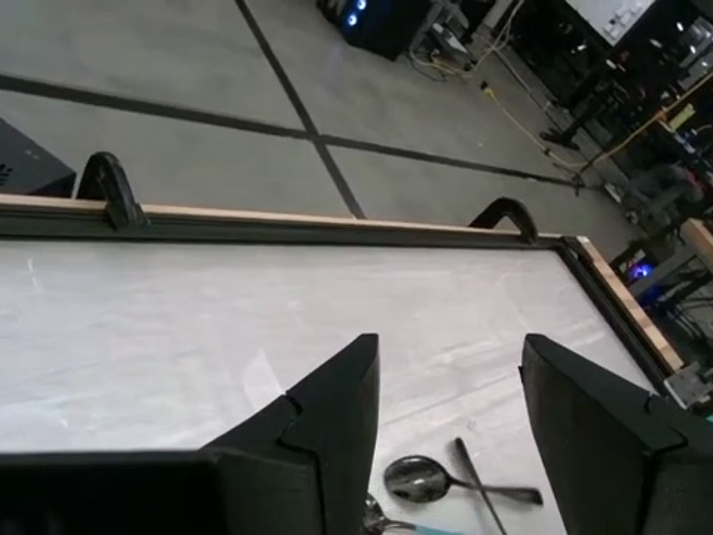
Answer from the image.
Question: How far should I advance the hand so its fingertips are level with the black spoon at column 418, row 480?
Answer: About 21.4cm.

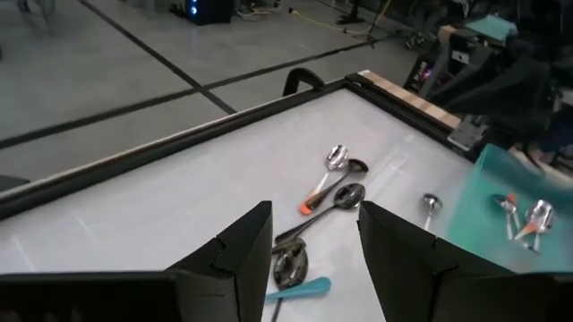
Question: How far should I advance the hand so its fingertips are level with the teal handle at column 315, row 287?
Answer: About 16.1cm.

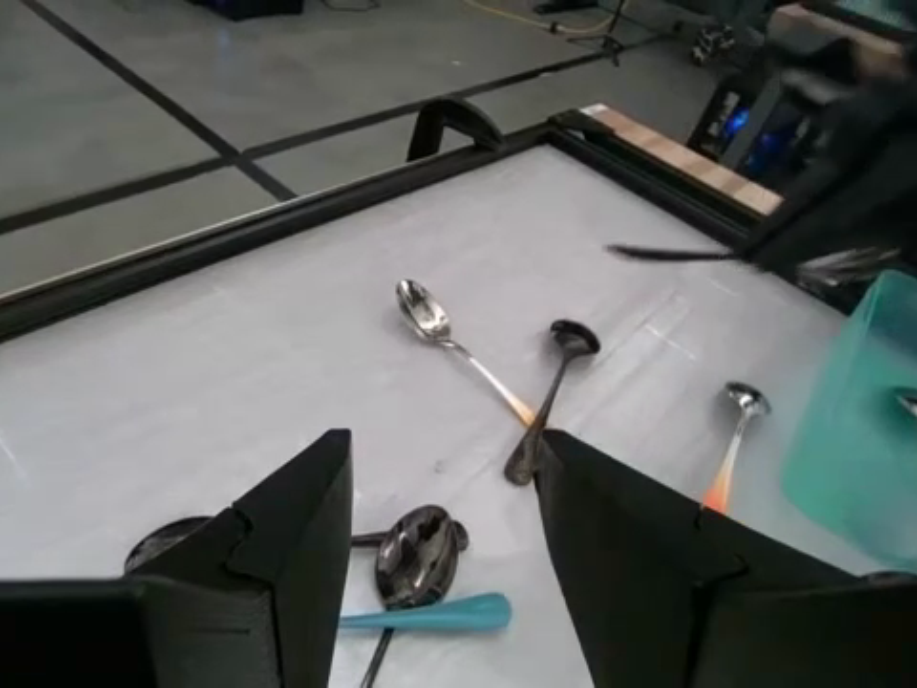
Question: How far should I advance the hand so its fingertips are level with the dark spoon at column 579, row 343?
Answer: About 33.5cm.

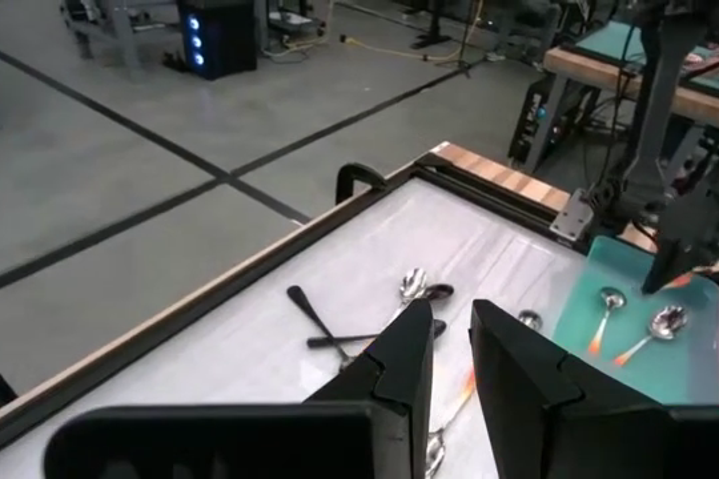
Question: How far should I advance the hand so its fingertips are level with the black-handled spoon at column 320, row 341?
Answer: About 35.1cm.

